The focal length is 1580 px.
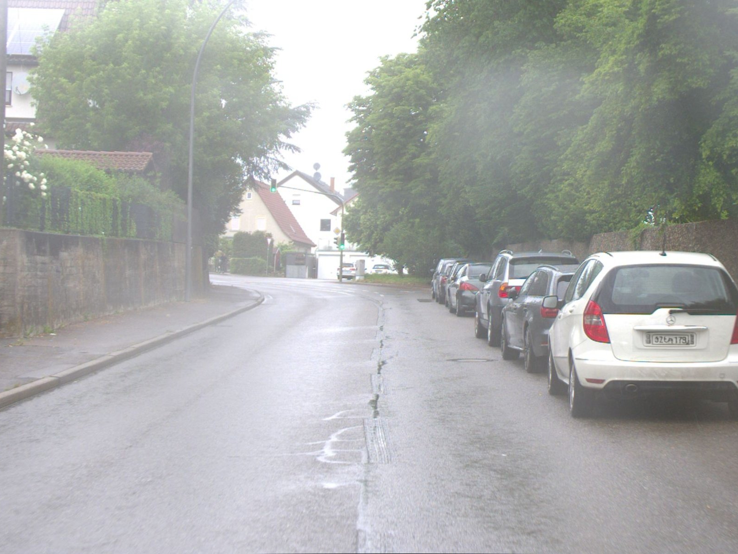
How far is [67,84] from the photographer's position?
2084 inches

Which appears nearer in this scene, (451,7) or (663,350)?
(663,350)

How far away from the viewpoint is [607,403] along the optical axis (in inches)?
579

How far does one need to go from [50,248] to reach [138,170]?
15.3 metres

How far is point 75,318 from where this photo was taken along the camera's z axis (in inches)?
1153

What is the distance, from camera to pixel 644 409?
636 inches

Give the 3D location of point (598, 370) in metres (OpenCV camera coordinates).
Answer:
(2.12, 0.86, 14.62)

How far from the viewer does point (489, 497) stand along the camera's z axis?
1019cm

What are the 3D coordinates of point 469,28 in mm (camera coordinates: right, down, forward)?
(3798, -9322, 59629)

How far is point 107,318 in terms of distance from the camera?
31.9 metres

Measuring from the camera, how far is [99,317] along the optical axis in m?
31.6

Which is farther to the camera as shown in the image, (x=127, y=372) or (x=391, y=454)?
(x=127, y=372)

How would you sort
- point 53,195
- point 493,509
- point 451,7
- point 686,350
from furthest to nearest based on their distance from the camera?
point 451,7, point 53,195, point 686,350, point 493,509

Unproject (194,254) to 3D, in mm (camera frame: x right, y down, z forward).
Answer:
(-5279, -690, 47824)

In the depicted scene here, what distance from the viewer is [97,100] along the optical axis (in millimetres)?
50648

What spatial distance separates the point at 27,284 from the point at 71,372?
272 inches

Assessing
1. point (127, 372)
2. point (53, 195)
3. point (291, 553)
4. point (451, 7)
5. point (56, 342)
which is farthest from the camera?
point (451, 7)

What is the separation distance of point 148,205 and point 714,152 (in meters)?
18.2

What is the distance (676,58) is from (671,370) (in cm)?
1154

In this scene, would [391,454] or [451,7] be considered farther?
[451,7]

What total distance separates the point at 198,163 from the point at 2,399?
35110 mm

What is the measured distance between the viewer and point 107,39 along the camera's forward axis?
1991 inches

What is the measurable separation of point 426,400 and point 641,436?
2.79 m
